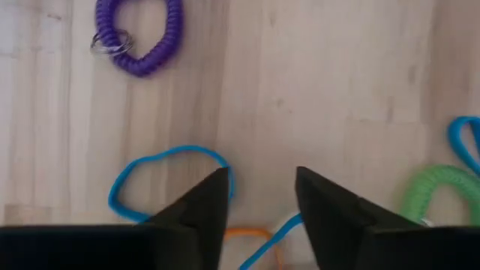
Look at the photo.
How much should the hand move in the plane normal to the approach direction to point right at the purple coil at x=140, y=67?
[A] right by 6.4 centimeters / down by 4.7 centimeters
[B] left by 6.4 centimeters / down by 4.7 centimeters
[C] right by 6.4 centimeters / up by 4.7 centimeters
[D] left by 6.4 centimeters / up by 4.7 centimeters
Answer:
[D] left by 6.4 centimeters / up by 4.7 centimeters
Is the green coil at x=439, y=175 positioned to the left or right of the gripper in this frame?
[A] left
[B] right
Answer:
[B] right
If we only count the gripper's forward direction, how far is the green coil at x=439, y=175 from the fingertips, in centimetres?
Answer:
1.6 centimeters.
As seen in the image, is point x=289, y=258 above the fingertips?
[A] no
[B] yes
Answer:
[A] no
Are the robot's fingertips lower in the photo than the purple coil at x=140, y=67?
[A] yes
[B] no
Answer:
[A] yes
